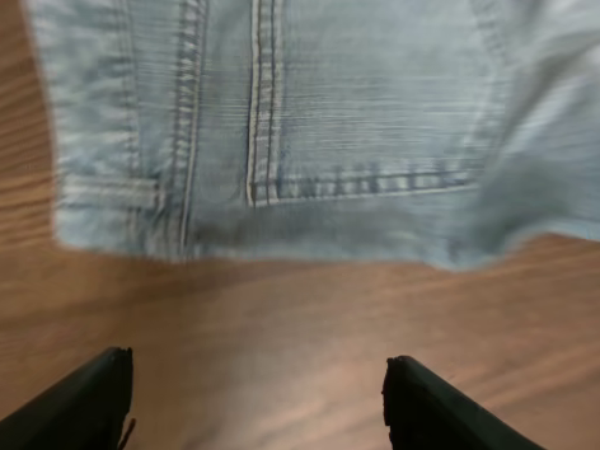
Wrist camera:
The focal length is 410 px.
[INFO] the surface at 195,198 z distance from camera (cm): 19.0
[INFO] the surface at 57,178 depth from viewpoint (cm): 18.7
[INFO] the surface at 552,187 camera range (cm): 21.6
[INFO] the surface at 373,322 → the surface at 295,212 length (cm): 8.4
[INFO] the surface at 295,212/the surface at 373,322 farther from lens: surface at 373,322
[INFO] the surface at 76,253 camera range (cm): 21.2
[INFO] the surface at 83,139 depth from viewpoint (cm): 18.6
